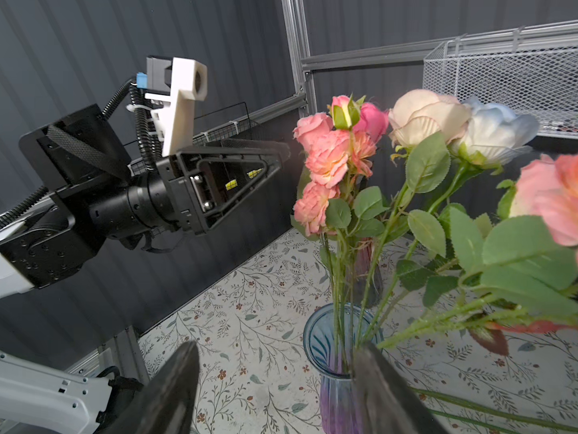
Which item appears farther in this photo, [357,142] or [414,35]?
[414,35]

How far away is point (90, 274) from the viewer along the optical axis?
633 millimetres

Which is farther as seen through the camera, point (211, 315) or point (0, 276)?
point (211, 315)

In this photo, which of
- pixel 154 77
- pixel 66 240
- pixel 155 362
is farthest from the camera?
pixel 155 362

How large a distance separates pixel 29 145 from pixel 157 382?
25.8 cm

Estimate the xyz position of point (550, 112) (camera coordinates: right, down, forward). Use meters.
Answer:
(0.395, -0.149, 0.419)

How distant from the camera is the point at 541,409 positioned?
446 mm

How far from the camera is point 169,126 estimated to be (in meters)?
0.226

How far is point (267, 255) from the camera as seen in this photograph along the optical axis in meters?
0.856

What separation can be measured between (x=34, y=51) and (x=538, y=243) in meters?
0.730

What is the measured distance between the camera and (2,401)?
0.335 metres

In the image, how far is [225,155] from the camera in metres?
0.207

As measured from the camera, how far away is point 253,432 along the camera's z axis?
0.488m

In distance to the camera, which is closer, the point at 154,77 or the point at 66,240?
the point at 154,77

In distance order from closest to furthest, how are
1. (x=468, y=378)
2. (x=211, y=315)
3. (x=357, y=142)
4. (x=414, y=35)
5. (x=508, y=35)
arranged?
(x=357, y=142) < (x=508, y=35) < (x=468, y=378) < (x=414, y=35) < (x=211, y=315)

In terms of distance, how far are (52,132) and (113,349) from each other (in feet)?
2.143

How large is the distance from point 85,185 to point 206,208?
126 mm

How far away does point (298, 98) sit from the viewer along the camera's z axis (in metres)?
0.840

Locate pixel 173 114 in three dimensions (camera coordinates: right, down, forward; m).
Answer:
(-0.100, -0.084, 0.225)

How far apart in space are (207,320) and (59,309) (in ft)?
1.108

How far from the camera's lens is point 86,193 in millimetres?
253

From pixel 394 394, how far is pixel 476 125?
26.6 cm

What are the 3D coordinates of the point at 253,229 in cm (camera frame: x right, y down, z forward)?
(-12.3, 3.8, 91.5)
